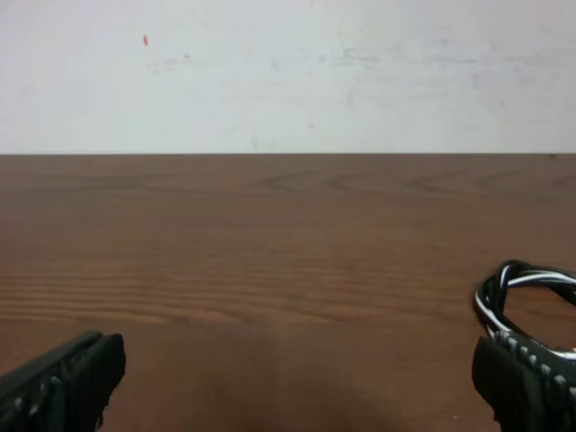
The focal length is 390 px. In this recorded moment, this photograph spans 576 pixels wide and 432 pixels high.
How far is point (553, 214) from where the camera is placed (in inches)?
17.68

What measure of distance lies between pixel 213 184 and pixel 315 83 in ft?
0.672

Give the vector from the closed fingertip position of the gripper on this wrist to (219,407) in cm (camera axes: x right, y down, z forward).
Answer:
(-4.8, 9.3, 16.3)

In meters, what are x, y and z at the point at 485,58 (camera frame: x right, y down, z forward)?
(0.276, -0.221, 0.533)

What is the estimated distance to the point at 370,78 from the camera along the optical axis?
0.551m

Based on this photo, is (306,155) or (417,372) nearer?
(417,372)

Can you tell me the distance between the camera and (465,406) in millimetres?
252

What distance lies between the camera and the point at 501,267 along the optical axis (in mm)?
344

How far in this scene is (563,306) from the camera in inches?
12.75

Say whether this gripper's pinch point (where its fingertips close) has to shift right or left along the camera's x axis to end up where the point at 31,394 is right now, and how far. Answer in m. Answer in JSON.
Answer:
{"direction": "left", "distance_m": 0.045}

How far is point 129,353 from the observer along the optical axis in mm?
297

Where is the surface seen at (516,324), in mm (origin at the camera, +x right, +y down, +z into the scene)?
(186, 88, 309)

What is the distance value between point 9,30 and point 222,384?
56.1 centimetres

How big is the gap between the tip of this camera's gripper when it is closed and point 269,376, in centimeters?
19.9

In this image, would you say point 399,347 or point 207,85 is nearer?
point 399,347

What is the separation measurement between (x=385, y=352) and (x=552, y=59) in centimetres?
50.1

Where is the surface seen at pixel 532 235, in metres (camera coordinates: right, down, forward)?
(0.267, 0.022, 0.414)

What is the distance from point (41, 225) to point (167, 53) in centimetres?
27.7

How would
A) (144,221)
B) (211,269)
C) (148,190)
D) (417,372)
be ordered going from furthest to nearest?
(148,190), (144,221), (211,269), (417,372)

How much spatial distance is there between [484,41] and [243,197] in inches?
15.43

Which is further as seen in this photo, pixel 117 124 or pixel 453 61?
pixel 117 124

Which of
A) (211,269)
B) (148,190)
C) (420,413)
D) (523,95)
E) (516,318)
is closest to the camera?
(420,413)

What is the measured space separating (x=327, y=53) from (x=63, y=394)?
1.770ft

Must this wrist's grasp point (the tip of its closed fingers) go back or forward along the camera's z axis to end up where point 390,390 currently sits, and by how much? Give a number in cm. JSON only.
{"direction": "forward", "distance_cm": 16.9}

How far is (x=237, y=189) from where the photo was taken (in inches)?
20.25

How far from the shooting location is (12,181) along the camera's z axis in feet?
1.791

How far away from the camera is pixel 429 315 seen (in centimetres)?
32.1
